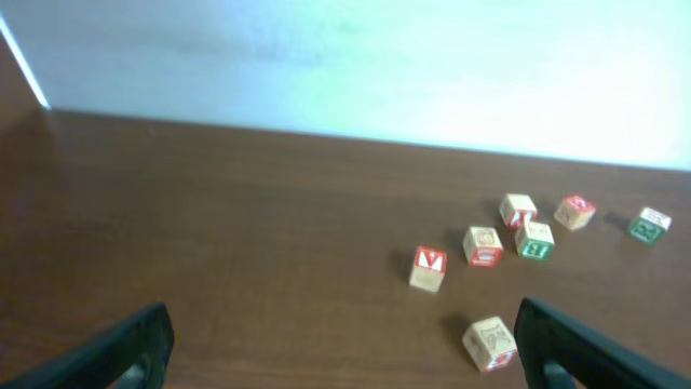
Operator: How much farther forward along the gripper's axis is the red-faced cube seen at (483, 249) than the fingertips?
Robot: Around 9.7 inches.
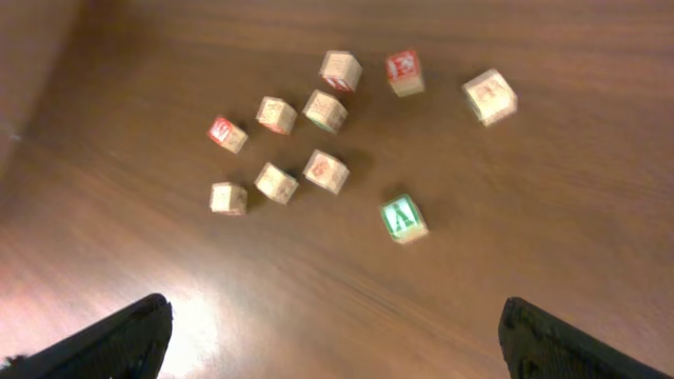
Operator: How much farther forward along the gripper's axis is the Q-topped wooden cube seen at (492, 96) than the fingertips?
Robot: Around 9.6 inches.
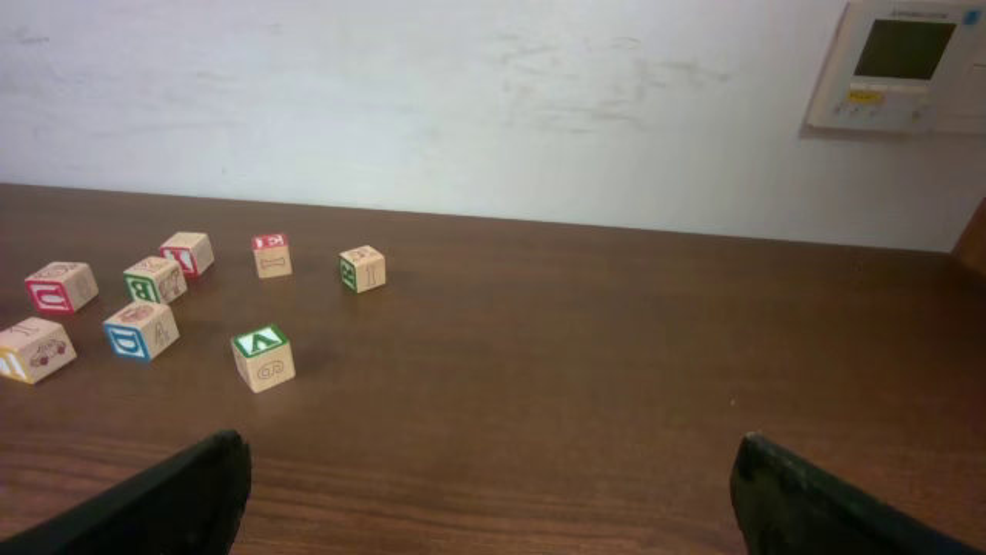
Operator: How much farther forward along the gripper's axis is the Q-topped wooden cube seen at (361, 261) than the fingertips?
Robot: Around 13.4 inches.
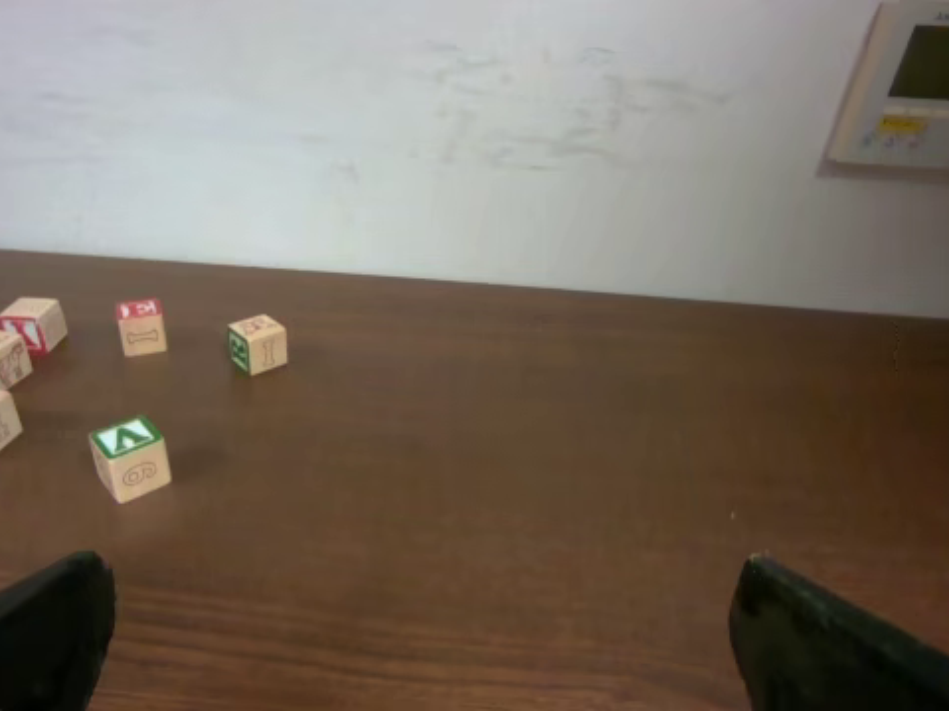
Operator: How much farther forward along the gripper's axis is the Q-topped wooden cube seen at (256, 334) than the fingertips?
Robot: Around 13.4 inches.
